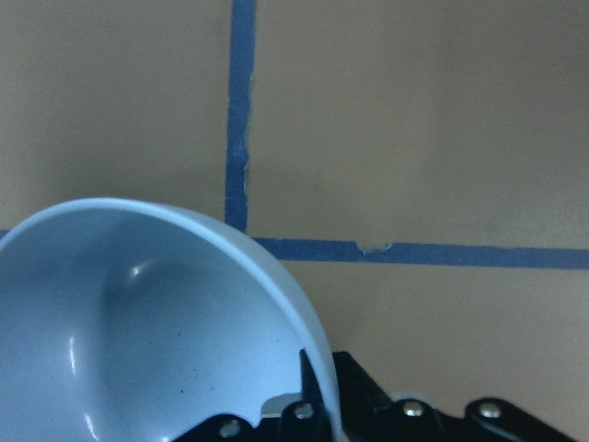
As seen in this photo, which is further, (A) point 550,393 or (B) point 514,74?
(A) point 550,393

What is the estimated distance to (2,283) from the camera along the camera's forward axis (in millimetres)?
147

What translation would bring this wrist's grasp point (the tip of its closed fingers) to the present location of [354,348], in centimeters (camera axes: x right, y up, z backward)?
(1.5, -0.2, -4.1)

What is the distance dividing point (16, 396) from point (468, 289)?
18.7cm

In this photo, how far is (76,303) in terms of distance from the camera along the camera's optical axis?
0.537 ft

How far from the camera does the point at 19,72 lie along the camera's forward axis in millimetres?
167

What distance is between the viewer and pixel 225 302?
0.174 m

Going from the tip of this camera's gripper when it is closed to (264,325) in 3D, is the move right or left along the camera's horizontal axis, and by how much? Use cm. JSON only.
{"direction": "left", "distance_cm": 2.6}

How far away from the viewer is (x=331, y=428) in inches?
4.41

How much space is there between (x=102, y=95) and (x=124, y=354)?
0.105 meters

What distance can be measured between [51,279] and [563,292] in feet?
0.736

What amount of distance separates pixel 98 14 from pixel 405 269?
16.6 centimetres

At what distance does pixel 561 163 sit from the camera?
19.2 centimetres

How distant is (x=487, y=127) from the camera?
0.186m

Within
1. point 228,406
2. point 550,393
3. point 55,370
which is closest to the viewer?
point 55,370

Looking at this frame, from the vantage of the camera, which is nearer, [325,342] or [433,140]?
[325,342]

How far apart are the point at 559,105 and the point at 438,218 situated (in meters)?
0.072

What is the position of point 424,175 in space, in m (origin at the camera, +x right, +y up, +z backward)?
(0.056, 0.021, -0.188)

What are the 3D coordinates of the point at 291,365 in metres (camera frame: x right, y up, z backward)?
(-0.002, -0.058, -0.173)

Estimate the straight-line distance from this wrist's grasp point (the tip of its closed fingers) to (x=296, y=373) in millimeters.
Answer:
18

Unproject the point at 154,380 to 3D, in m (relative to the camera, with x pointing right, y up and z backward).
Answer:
(-0.059, -0.066, -0.177)

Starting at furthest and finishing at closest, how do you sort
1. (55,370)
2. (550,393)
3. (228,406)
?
(550,393) → (228,406) → (55,370)

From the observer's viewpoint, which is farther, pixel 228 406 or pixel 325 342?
pixel 228 406

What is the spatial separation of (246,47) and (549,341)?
197mm

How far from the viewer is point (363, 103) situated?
0.591 ft

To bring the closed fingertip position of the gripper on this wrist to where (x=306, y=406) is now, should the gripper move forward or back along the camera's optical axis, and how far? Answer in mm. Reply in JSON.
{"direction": "back", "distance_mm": 45}

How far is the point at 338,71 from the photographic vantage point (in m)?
0.177
